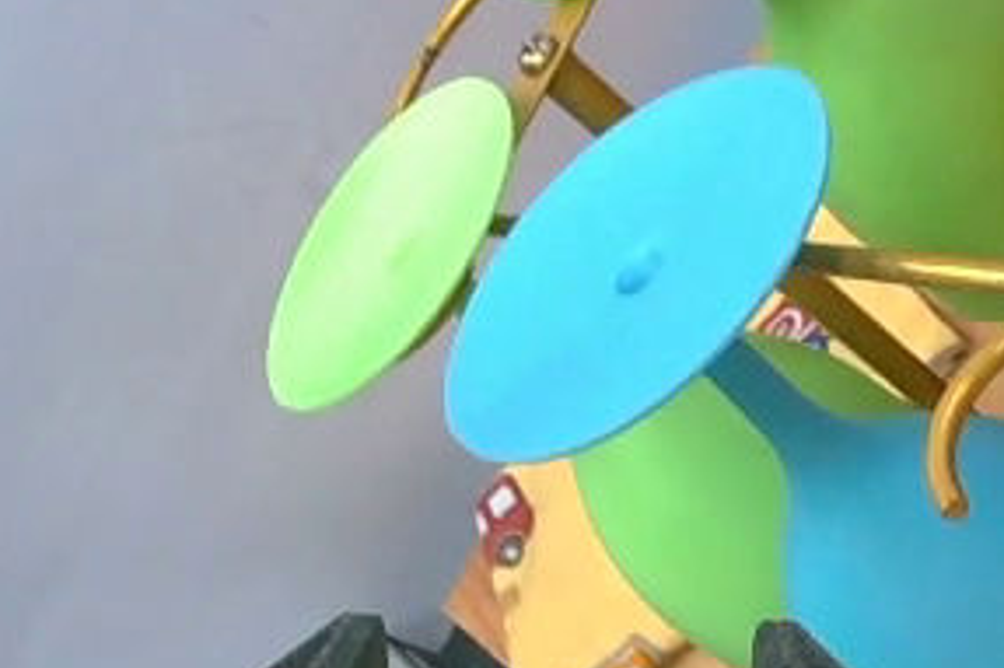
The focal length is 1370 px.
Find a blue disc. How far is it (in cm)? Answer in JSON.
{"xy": [652, 246], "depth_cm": 21.2}
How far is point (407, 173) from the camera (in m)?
0.275
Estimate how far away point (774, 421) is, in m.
0.230
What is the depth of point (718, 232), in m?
0.198
